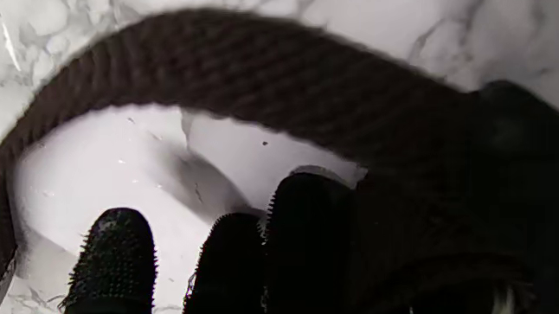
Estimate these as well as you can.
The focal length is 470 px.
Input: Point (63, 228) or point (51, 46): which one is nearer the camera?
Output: point (51, 46)
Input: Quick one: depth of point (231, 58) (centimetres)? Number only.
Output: 10.6
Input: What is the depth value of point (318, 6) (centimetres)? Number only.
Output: 10.2
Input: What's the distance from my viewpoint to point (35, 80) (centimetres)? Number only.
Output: 13.5
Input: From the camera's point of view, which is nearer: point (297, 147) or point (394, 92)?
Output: point (394, 92)
